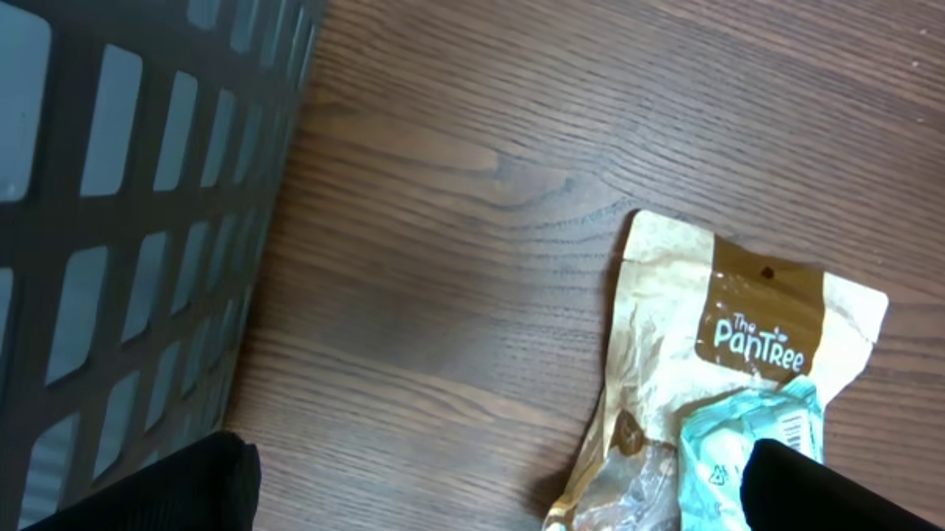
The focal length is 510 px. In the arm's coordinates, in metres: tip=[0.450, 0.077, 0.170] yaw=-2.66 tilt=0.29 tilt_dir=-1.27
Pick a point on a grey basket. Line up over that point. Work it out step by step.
Grey basket: pixel (99, 271)
Going straight down, the gripper lands at: (473, 292)
Gap right in the picture ≈ -0.084 m
Gap up in the picture ≈ 0.031 m
Picture right, in the arm's axes = (cos(yaw), sin(yaw)) = (cos(-2.66), sin(-2.66)) = (-0.886, -0.463)
Picture up, in the arm's axes = (-sin(yaw), cos(yaw)) = (0.463, -0.886)
Move = gap right × picture right + gap up × picture up = -0.084 × (-0.886, -0.463) + 0.031 × (0.463, -0.886) = (0.089, 0.011) m
Target = tip + move = (0.450, 0.077) + (0.089, 0.011) = (0.539, 0.088) m
Distance to move = √(0.089² + 0.011²) = 0.090 m
Lined up before moving (within 0.02 m)? 0.090 ≥ 0.02, so no
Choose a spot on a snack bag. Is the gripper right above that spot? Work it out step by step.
Snack bag: pixel (735, 320)
Going straight down, the gripper lands at: (473, 292)
Gap right in the picture ≈ 0.128 m
Gap up in the picture ≈ -0.009 m
Picture right, in the arm's axes = (cos(yaw), sin(yaw)) = (cos(-2.66), sin(-2.66)) = (-0.886, -0.463)
Picture up, in the arm's axes = (-sin(yaw), cos(yaw)) = (0.463, -0.886)
Move = gap right × picture right + gap up × picture up = 0.128 × (-0.886, -0.463) + (-0.009) × (0.463, -0.886) = (-0.118, -0.051) m
Target = tip + move = (0.450, 0.077) + (-0.118, -0.051) = (0.332, 0.026) m
Distance to move = √((-0.118)² + (-0.051)²) = 0.129 m
Lined up (within 0.02 m)? 0.129 ≥ 0.02, so no
